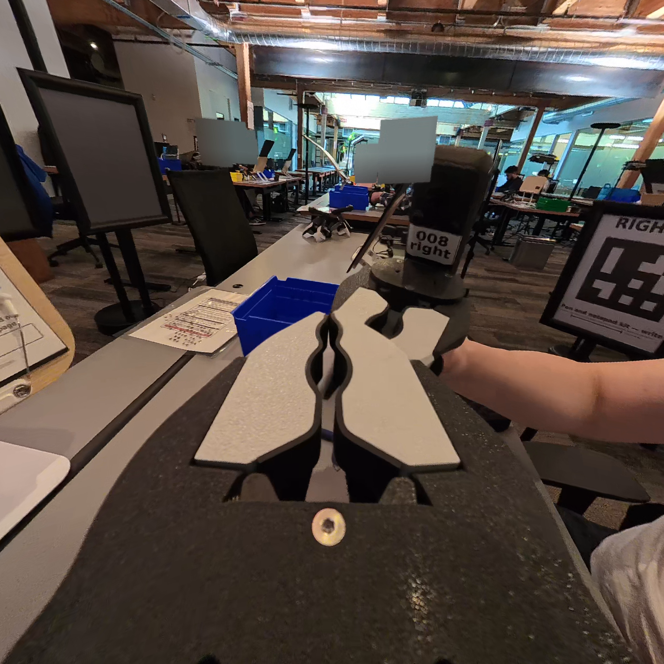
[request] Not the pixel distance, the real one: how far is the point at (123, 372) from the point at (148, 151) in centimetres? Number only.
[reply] 65.7
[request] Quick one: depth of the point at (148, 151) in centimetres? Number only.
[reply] 77.3
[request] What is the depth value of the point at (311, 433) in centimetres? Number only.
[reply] 7.1
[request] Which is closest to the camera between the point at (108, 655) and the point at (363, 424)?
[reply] point at (108, 655)
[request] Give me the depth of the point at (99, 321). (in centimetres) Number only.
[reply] 177.9
